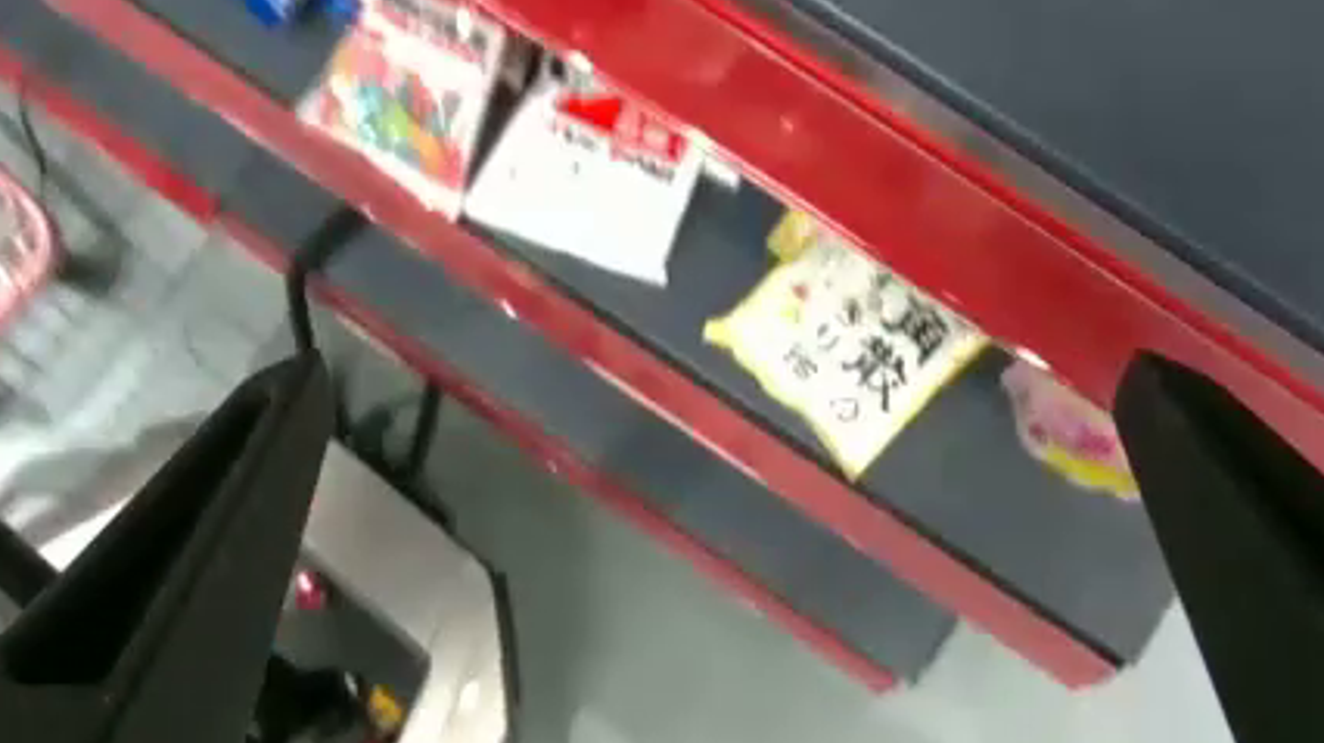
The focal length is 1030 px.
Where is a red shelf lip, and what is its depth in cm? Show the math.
Location: (993, 247)
Edge pixels: (955, 299), (1029, 180)
Apparent size = sqrt((1029 - 955)^2 + (299 - 180)^2) = 140 px
Actual size: about 3.4 cm
Distance from the camera = focal length * actual size / apparent size = 1030 * 3.4 / 140 = 25.0 cm
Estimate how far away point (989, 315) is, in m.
0.25
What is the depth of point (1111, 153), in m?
0.23
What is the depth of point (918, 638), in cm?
102.4
